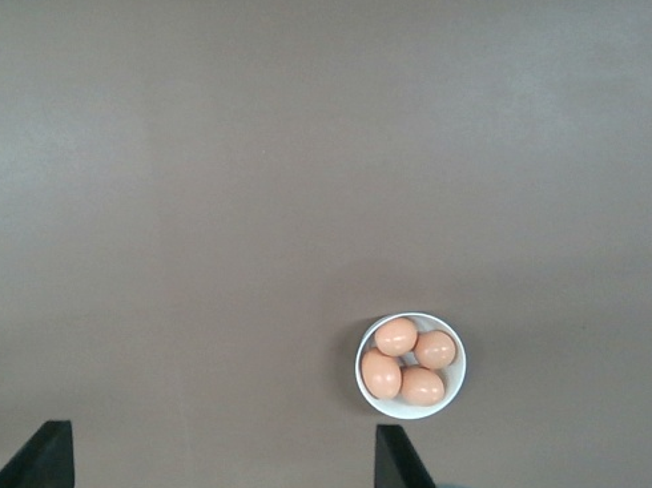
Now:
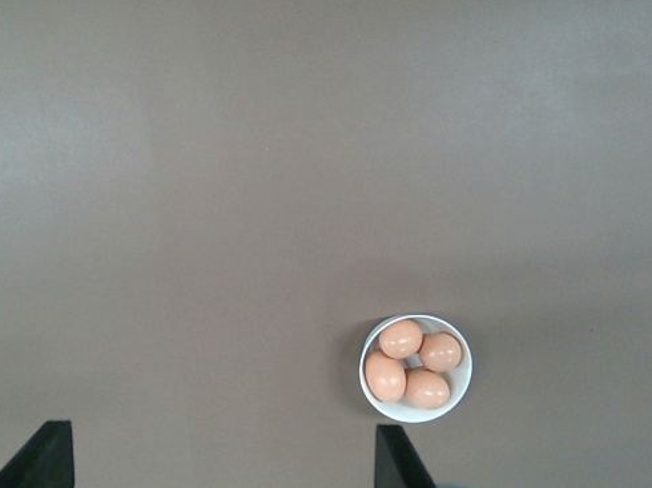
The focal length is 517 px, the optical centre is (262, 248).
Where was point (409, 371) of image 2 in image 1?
[404, 369]
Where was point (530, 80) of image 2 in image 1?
[519, 84]
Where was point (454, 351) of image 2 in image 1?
[448, 348]
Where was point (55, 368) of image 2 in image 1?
[57, 368]
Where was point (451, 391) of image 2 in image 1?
[446, 388]
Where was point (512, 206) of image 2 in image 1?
[504, 207]
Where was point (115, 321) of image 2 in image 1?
[116, 321]
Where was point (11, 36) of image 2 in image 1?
[15, 44]
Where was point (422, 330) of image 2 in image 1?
[417, 328]
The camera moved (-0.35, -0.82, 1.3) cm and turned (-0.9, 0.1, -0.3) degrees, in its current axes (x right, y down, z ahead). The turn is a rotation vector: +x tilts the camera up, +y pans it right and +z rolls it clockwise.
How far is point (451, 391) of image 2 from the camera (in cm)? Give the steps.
In image 1: (446, 388)
Lens distortion: small
With the camera's turn undone = (446, 388) rotated by (0.9, -0.1, 0.3) degrees = (444, 380)
Disparity in y = 380 − 391 = -11 px
Pixels from centre = 380 − 248 = 132 px
Depth = (focal length × move down − pixels from centre × move ahead) ÷ disparity = (517 × (-0.82) − 132 × 1.3) ÷ (-11) = (-423.94 − 171.6) ÷ (-11) = -595.54 ÷ (-11) = 54.1 cm
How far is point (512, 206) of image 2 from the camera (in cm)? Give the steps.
In image 1: (504, 207)
Lens distortion: small
With the camera's turn undone = (504, 207) rotated by (0.9, -0.1, 0.3) degrees = (503, 200)
Disparity in x = 503 − 512 = -9 px, too small to triangulate
Estimated depth ≈ 56.0 cm
